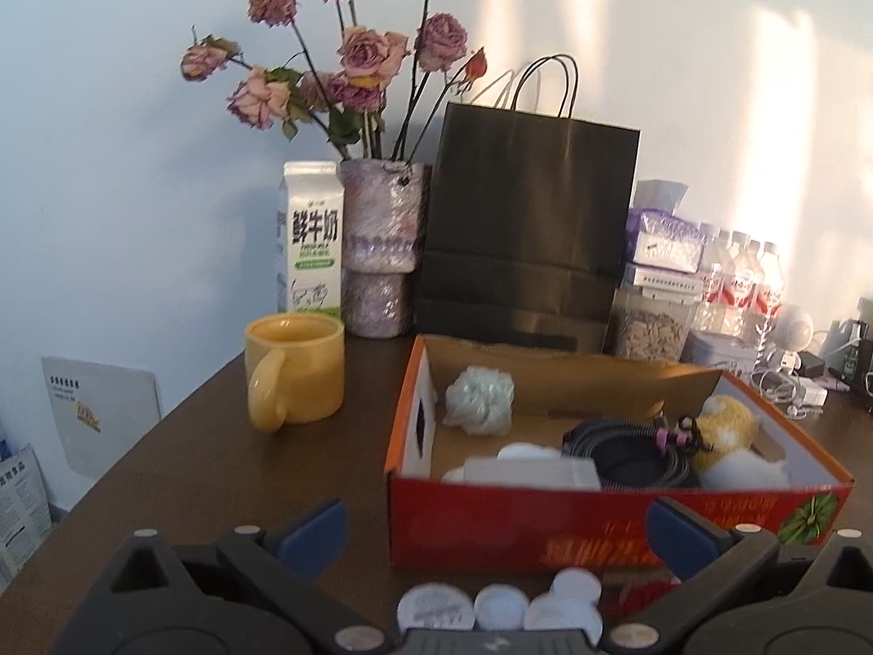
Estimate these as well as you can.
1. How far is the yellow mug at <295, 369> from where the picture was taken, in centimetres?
It's about 36.9 cm away.
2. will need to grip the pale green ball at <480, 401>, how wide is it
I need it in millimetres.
Best guess: 58 mm.
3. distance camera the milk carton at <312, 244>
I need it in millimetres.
It's roughly 516 mm from the lens.
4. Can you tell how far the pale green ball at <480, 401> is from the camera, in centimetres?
40.0 cm, roughly.
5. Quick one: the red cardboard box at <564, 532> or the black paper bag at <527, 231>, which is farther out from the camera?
The black paper bag.
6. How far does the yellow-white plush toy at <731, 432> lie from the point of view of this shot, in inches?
About 13.8 in.
